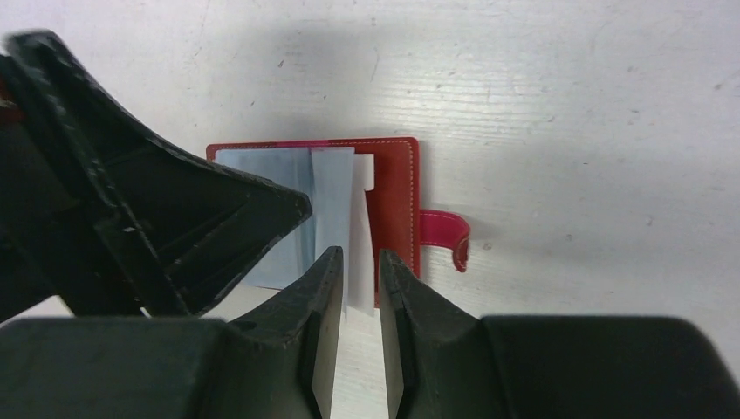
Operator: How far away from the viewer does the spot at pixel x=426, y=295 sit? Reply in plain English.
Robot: It's about 9.3 centimeters away.
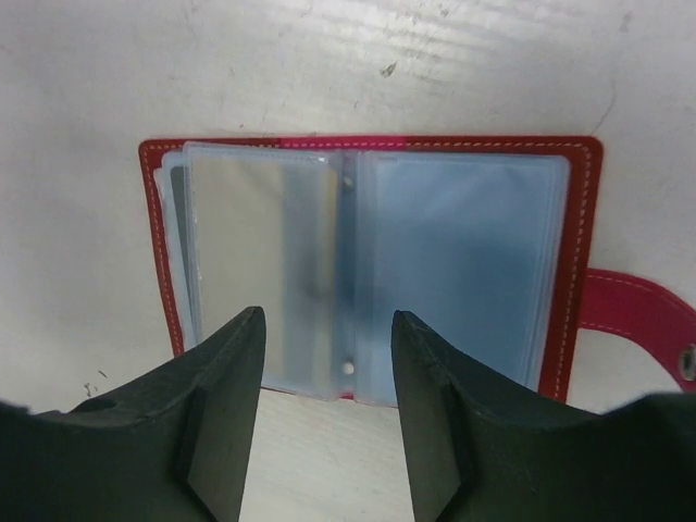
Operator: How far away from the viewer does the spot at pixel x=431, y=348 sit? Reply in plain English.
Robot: It's about 10.5 centimeters away.
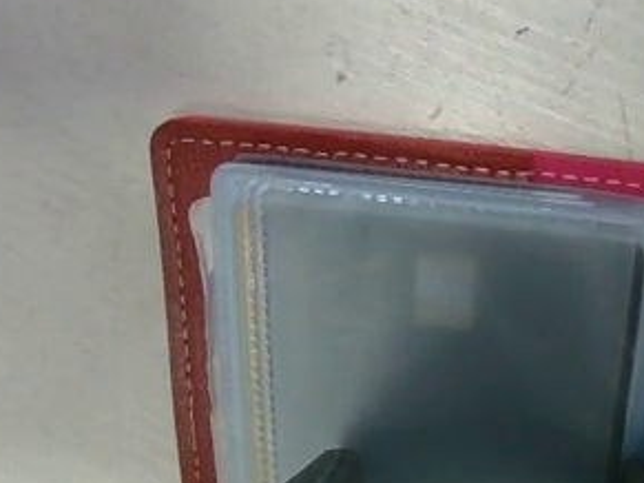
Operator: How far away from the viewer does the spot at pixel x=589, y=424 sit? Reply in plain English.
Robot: It's about 13.4 centimeters away.
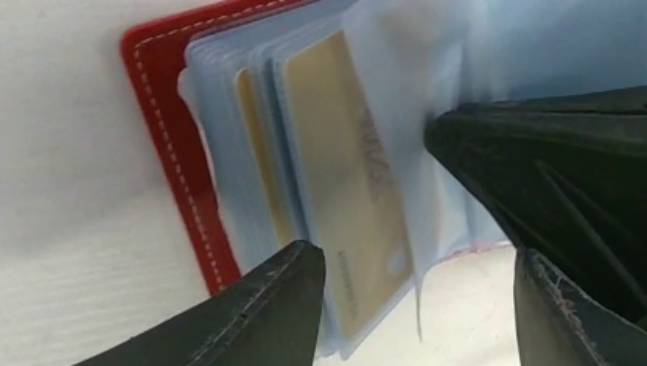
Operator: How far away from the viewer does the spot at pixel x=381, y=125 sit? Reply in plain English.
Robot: It's about 18.5 centimeters away.
